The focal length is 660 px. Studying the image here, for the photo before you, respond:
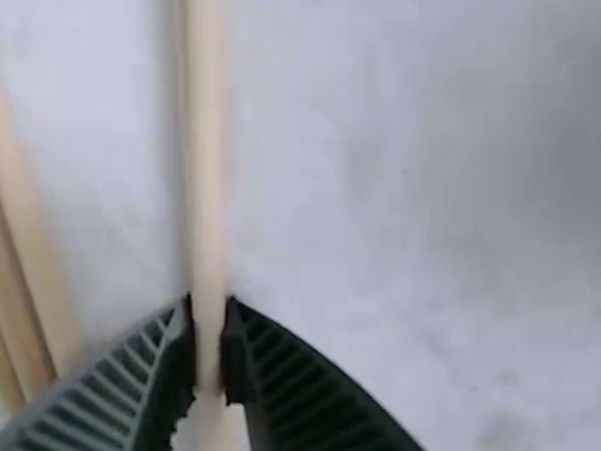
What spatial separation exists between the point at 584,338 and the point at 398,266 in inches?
1.61

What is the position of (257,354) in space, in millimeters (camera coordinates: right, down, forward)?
(-8, 23, 117)

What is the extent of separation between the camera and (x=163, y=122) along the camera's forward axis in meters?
0.121

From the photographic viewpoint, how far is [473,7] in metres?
0.114

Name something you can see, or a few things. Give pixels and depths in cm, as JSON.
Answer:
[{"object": "white counter", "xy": [473, 145], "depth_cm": 12.3}]

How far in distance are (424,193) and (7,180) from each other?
0.260 feet

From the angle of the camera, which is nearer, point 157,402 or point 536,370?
point 157,402

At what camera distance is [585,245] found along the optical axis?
0.132 metres

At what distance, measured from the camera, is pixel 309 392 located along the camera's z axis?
0.106 metres

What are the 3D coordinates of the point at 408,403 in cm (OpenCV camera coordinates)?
(2.3, 3.8, 14.6)

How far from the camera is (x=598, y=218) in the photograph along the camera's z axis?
5.12 inches

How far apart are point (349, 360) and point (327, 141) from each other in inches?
1.90

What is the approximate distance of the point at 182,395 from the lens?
12.0cm

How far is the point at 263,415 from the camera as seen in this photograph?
10.4cm

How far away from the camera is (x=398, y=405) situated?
14.6 cm

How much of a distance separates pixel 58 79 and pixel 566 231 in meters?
0.099
